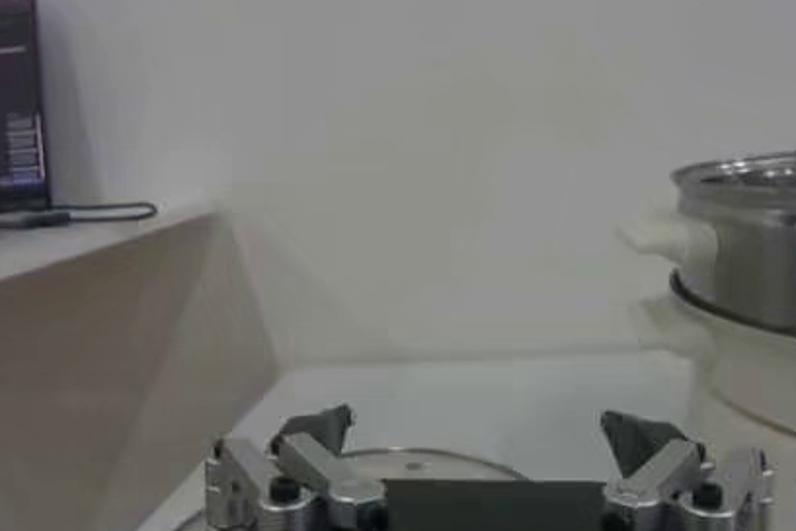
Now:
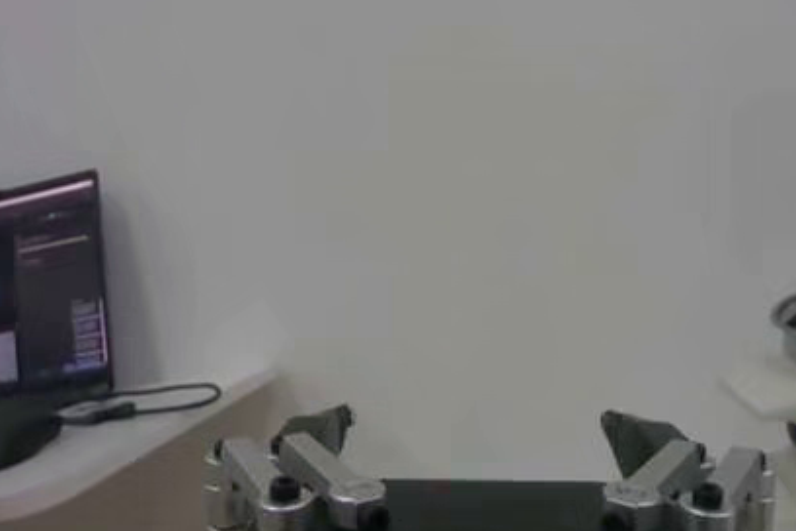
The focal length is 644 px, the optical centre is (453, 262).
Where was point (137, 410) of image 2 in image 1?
[72, 218]
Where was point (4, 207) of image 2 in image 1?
out of view
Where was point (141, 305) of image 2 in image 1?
[80, 127]
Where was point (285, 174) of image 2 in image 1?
[235, 6]
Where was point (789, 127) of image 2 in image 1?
[734, 15]
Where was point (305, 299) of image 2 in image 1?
[248, 137]
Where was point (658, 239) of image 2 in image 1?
[595, 112]
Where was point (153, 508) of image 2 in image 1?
[89, 327]
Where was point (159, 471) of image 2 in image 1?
[95, 292]
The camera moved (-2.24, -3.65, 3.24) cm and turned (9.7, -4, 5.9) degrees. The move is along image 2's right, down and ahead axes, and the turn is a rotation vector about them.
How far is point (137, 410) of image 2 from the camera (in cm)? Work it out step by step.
Match in image 1: (72, 218)
Lens distortion: small
Corrected for the turn = (72, 218) rotated by (-9.7, 4, -5.9) degrees = (131, 363)
Shift in y = 363 - 410 = -47 px
Pixels from centre = 363 - 262 = 101 px
Depth = (focal length × move down - pixels from centre × move ahead) / shift = (644 × (-3.65) - 101 × 3.24) / (-47) = (-2350.6 - 327.24) / (-47) = -2677.84 / (-47) = 57.0 cm
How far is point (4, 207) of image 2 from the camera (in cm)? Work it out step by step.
Match in image 1: out of view, so can't triangulate
Estimated depth ≈ 76.8 cm
